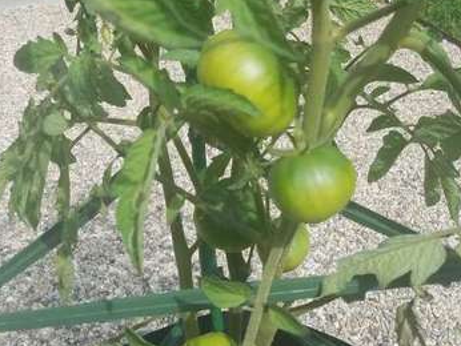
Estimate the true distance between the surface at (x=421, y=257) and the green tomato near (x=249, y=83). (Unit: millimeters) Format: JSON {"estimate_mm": 220}
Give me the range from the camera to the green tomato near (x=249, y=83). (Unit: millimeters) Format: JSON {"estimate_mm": 909}
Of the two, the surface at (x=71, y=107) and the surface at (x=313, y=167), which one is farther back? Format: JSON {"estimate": "surface at (x=71, y=107)"}
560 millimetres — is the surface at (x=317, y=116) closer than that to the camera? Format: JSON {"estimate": false}
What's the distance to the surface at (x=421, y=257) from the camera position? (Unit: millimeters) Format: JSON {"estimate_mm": 1037}
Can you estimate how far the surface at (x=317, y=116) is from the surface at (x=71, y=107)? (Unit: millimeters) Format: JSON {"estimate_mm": 245}
